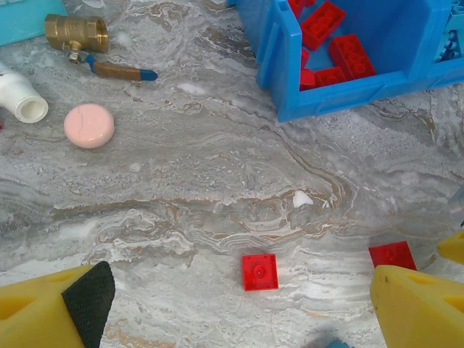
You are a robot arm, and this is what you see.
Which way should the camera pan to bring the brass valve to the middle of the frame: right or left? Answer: left
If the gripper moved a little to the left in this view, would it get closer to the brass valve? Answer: yes
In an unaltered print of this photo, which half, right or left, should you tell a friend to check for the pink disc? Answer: left
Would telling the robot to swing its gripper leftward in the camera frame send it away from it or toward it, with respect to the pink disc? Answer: toward it
